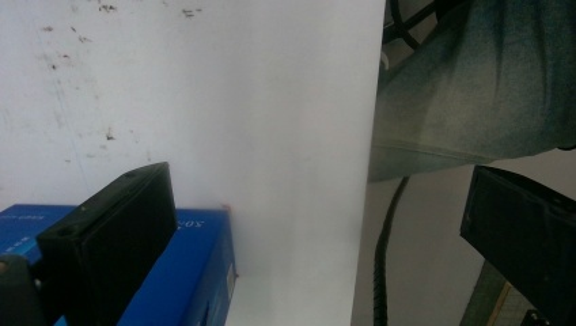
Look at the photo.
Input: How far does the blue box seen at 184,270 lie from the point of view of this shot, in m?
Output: Around 0.236 metres.
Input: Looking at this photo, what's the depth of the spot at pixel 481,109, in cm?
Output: 36.5 centimetres from the camera.
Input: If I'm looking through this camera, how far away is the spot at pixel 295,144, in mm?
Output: 285 millimetres.
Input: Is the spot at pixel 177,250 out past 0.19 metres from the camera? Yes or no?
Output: yes
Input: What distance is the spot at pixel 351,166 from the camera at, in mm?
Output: Somewhere near 291 millimetres.
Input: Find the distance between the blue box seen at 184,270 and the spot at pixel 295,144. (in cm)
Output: I get 14.7 centimetres.
